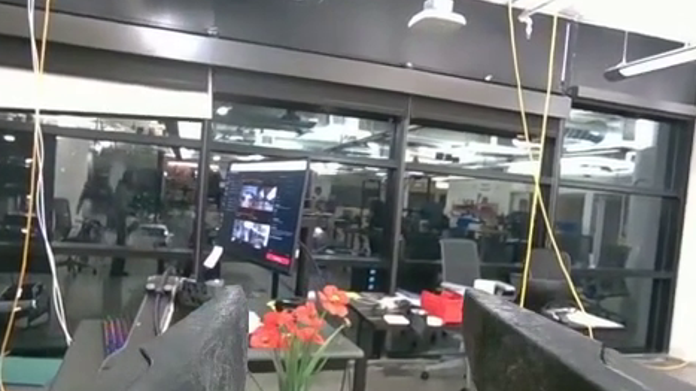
Compare the depth of the surface at (538, 139) and the surface at (277, 82); which is closer to the camera?
A. the surface at (277, 82) B. the surface at (538, 139)
-> A.
Depth to the surface at (292, 54), please.
A. 336 cm B. 162 cm C. 79 cm D. 38 cm
-> A.
distance from the surface at (277, 82) to the surface at (534, 249)?
A. 126 cm B. 230 cm C. 69 cm D. 421 cm
-> B.
Along the viewing direction, how far away is the surface at (426, 285)?
A. 379 cm B. 547 cm
-> A.
